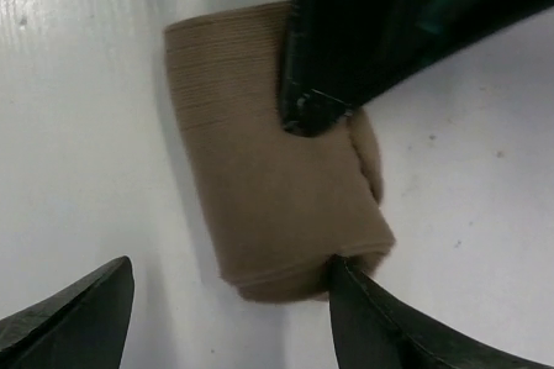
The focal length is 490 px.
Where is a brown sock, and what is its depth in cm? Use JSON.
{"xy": [289, 200], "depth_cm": 14.5}
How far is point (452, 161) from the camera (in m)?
0.193
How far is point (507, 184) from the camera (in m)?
0.200
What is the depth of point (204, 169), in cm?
14.4
